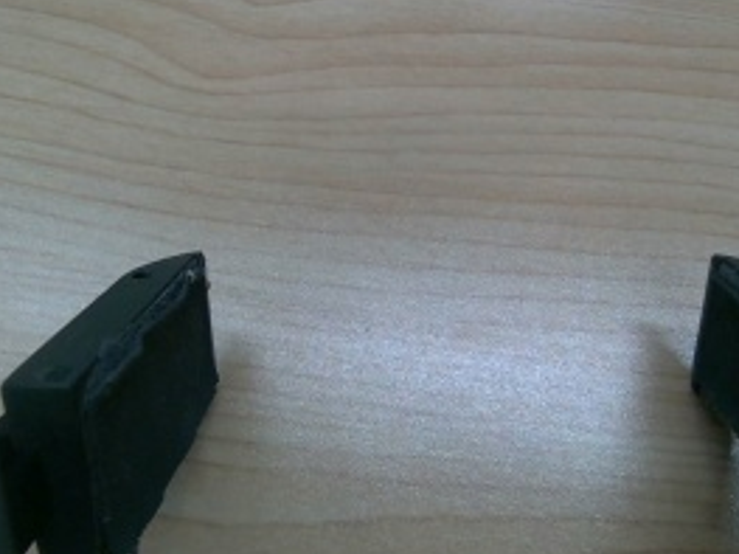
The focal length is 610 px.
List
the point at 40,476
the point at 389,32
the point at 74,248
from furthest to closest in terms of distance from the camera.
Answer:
1. the point at 389,32
2. the point at 74,248
3. the point at 40,476

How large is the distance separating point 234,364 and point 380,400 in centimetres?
2.6

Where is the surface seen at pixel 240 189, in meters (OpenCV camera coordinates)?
(-0.026, -0.017, 0.123)

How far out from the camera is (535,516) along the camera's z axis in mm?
95

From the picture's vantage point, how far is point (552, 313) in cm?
10.9

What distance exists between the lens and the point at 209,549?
9.5cm

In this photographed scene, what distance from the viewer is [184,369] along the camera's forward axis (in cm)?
8.1

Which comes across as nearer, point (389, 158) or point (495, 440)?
point (495, 440)

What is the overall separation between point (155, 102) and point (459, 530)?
0.105 metres

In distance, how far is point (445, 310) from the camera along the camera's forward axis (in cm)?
11.0

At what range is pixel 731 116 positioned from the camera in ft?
0.415

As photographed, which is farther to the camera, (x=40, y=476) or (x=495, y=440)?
(x=495, y=440)

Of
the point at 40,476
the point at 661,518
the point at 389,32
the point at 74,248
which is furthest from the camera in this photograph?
the point at 389,32

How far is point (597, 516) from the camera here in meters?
0.094

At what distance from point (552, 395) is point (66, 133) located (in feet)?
0.363

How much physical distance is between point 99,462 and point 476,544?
5.7 centimetres

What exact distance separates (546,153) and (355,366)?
2.34 inches

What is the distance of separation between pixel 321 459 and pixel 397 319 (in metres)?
0.027

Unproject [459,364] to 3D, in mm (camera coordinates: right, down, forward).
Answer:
(16, 15, 106)

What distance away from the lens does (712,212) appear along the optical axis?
11.7 centimetres

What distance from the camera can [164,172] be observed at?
125 mm

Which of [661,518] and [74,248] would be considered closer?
[661,518]

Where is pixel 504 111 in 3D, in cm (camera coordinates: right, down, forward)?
(2.9, -3.6, 12.9)
